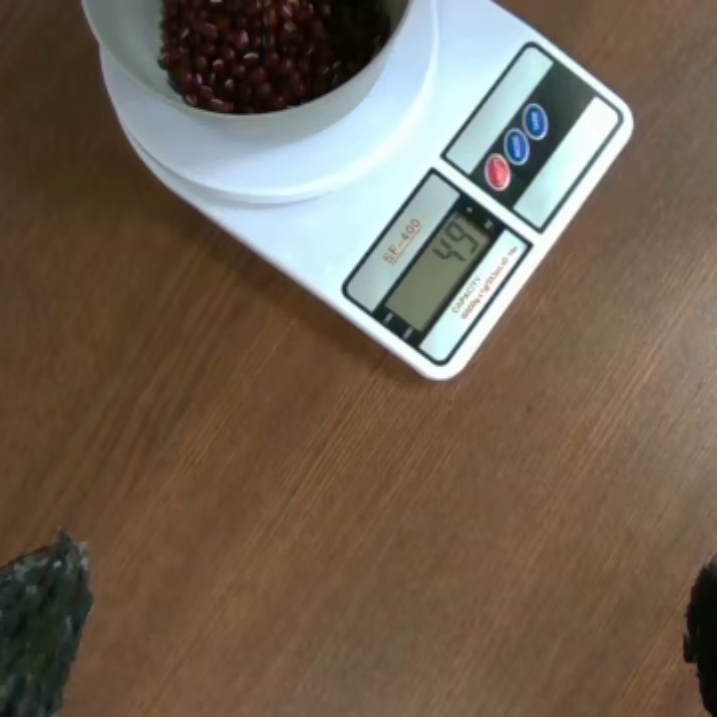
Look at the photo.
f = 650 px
What move in the plane at right angles to the fingers makes the tool tip face the scale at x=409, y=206 head-on?
Right by 0.4 cm, up by 0.9 cm
Distance from the jaw tips to the scale along the approach axis?
Options: 21.0 cm | 14.2 cm | 31.2 cm
21.0 cm
In the eye-in-hand camera, how far vertically is the white bowl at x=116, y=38 from the gripper's approach line?
Options: down by 7.4 cm | up by 7.4 cm
up by 7.4 cm
Where does the display sit laterally compared with the fingertips?
Options: right by 2.6 cm | left by 2.6 cm
right by 2.6 cm
